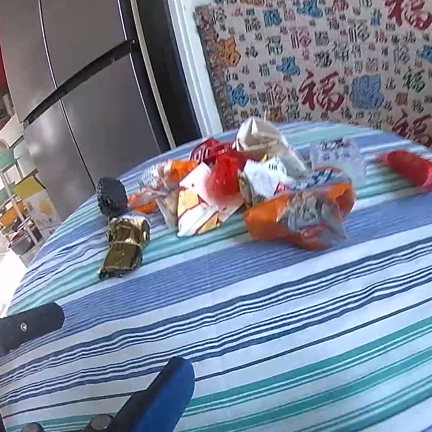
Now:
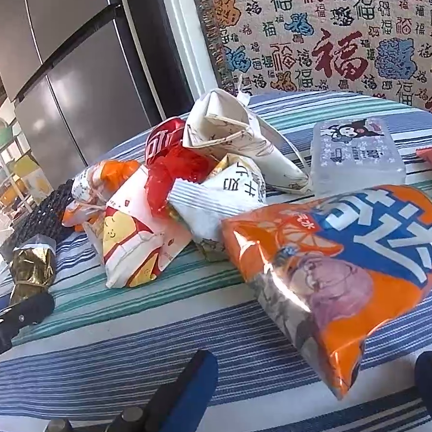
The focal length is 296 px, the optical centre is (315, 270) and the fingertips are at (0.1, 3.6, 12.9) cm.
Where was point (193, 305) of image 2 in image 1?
[243, 237]
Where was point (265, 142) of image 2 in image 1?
[288, 148]
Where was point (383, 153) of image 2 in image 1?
[352, 155]
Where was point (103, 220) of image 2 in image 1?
[175, 194]
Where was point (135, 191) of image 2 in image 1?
[198, 178]
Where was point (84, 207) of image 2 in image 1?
[149, 192]
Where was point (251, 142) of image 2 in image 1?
[281, 147]
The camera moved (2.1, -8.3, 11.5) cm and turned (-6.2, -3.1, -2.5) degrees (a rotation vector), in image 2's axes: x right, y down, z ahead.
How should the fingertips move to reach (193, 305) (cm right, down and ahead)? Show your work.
Same point in image 1: (243, 237)
Lens distortion: small
Corrected for the turn = (243, 237) rotated by (6.2, 3.1, 2.5) degrees = (261, 202)
Shift in y = 202 - 305 = -103 px
Pixels from centre = 202 - 270 = -68 px
Depth = (focal length × move down - pixels from centre × move ahead) / shift = (296 × (-8.3) - (-68) × 11.5) / (-103) = (-2456.8 - (-782)) / (-103) = -1674.8 / (-103) = 16.3 cm
Right of the camera ≈ -7.2 cm
Down from the camera ≈ 2.1 cm
Offset = (right, down, depth) - fingertips = (-7.2, 2.1, 16.3) - (0.1, 3.6, 12.9) = (-7.3, -1.5, 3.4) cm
Is that point where the fingertips would close? no
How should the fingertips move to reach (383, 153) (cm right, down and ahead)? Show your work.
Same point in image 1: (352, 155)
Lens distortion: too large to triangulate
Estimated depth ≈ 17.2 cm
Right of the camera ≈ 4.3 cm
Down from the camera ≈ -7.3 cm
Offset = (right, down, depth) - fingertips = (4.3, -7.3, 17.2) - (0.1, 3.6, 12.9) = (4.2, -10.9, 4.3) cm
Is that point where the fingertips would close? no
